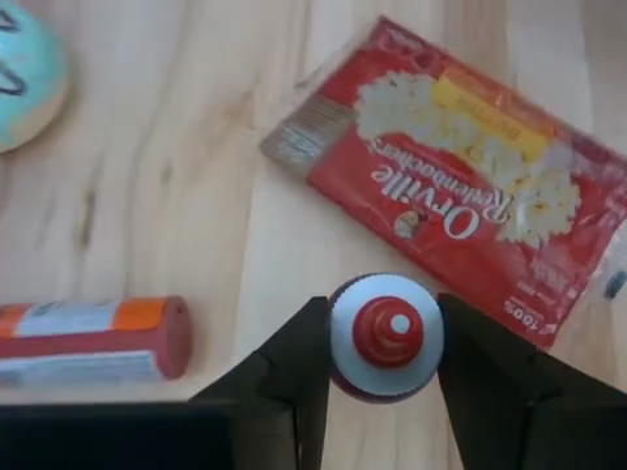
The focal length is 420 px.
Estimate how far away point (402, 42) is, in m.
0.225
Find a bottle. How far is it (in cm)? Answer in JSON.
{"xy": [55, 344], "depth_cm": 16.0}
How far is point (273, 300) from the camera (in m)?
0.199
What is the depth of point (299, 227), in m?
0.209
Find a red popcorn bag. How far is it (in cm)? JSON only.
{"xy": [473, 180], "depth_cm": 20.1}
